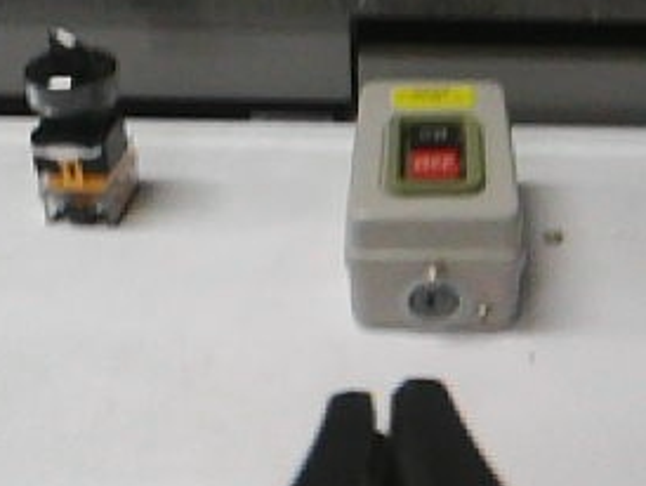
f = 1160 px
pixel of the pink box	not in frame
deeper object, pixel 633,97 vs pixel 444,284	pixel 633,97
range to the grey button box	14.8 inches
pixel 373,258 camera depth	15.0 inches
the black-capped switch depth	17.2 inches
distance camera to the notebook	notebook not visible
